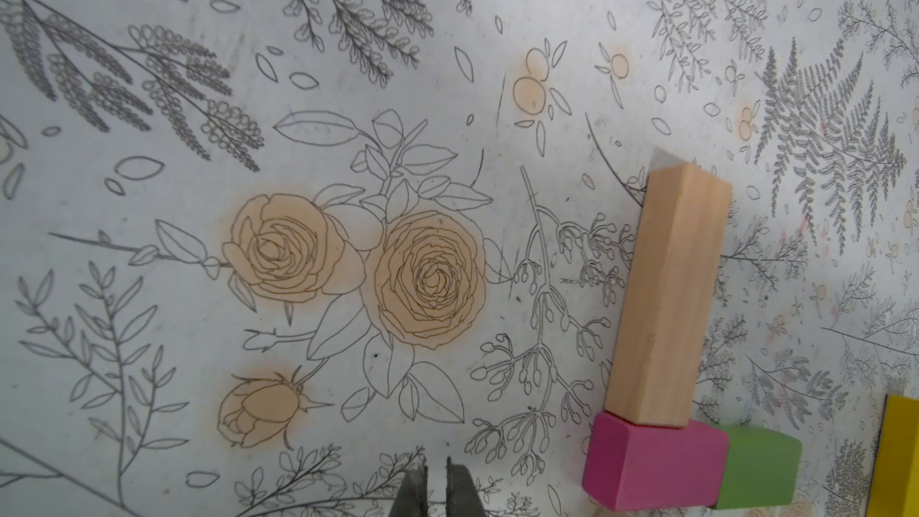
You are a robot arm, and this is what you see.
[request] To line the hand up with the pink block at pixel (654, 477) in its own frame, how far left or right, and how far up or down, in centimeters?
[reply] right 8.1 / down 2.7
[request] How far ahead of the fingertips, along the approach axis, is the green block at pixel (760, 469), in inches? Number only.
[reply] 1.6
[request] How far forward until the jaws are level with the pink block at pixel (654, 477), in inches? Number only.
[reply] 0.8
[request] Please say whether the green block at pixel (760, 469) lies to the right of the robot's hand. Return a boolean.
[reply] true
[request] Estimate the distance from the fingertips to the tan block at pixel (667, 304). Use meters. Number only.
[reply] 0.099
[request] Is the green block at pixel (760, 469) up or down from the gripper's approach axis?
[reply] down
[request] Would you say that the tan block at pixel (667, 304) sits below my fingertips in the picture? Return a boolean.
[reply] false
